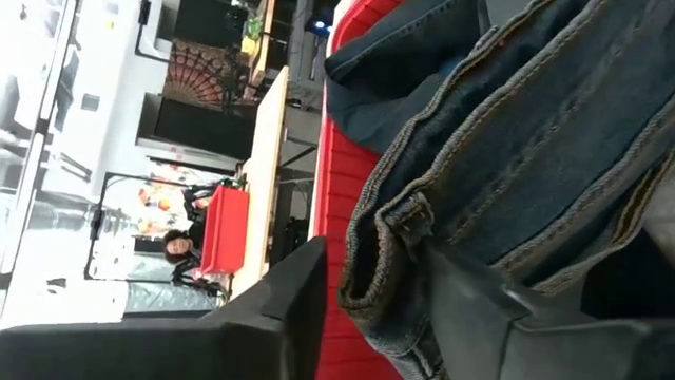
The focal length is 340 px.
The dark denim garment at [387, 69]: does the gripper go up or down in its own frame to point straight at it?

up

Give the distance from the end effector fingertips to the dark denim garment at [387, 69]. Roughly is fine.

roughly 0.41 metres

